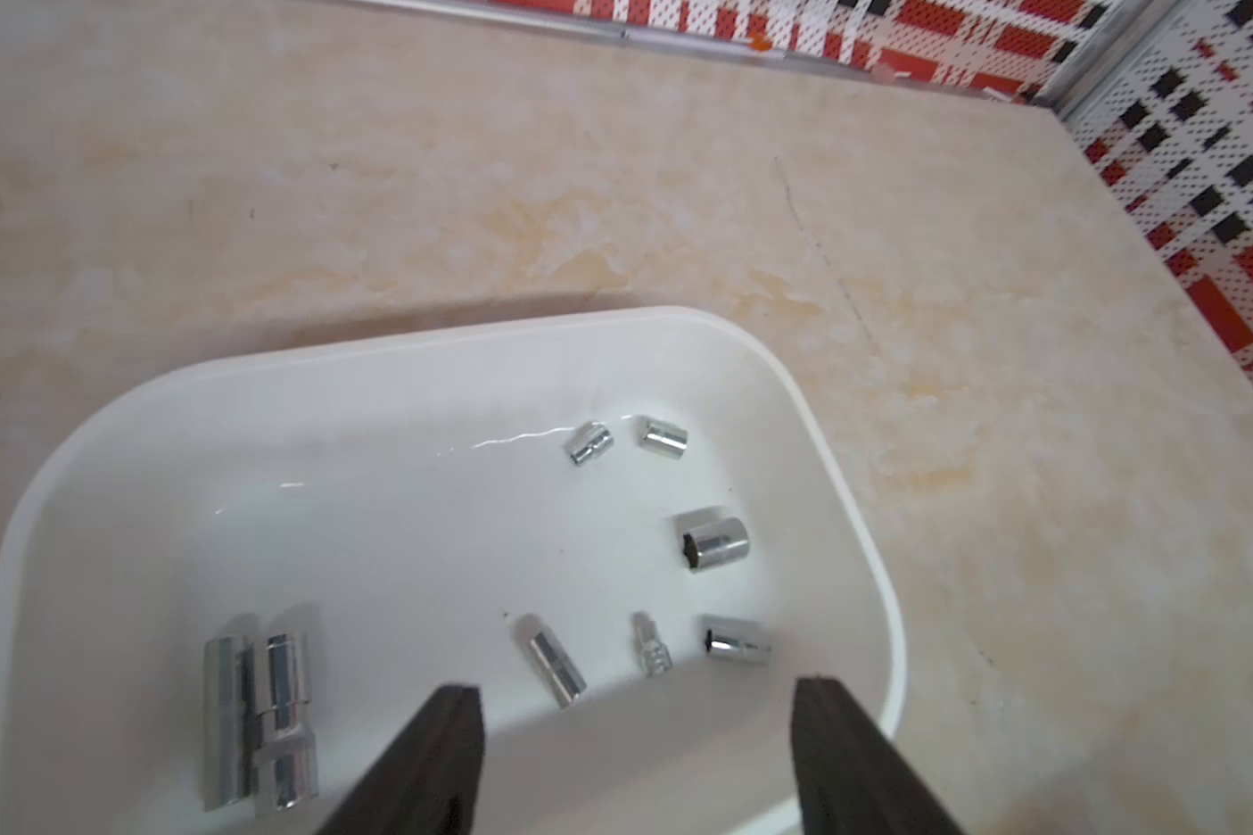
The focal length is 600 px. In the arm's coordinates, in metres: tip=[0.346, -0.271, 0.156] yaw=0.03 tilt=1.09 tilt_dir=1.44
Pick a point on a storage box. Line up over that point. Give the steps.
Storage box: pixel (510, 328)
Spot straight below the gripper: (516, 761)
Offset right in the image ≈ -0.024 m
Offset up in the image ≈ 0.123 m
Image right, in the arm's axes = (cos(yaw), sin(yaw)) = (cos(0.03), sin(0.03)) = (1.000, 0.030)
Image up, in the arm's axes = (-sin(yaw), cos(yaw)) = (-0.030, 1.000)
Move = offset right · image right + offset up · image up = -0.024 · (1.000, 0.030) + 0.123 · (-0.030, 1.000) = (-0.028, 0.122) m
Target = tip + move = (0.346, -0.271) + (-0.028, 0.122) = (0.318, -0.149) m
Length of the move = √((-0.028)² + 0.122²) = 0.125 m
Lined up before moving (within 0.02 m)? 0.125 ≥ 0.02, so no
